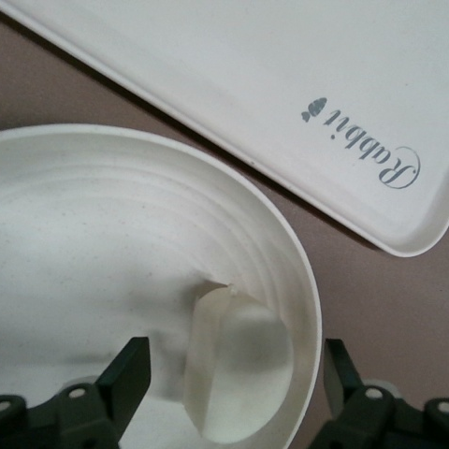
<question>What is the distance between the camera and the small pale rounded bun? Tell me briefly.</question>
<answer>14.7cm from the camera.</answer>
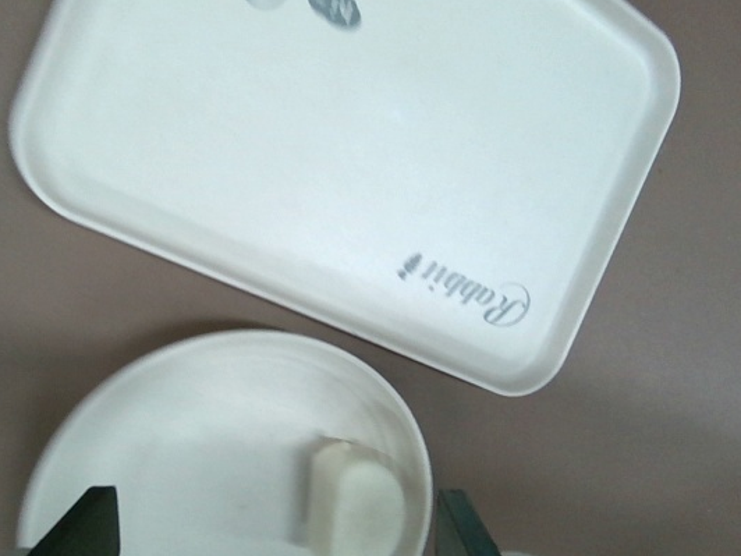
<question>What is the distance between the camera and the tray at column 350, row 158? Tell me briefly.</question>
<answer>26.5cm from the camera.</answer>
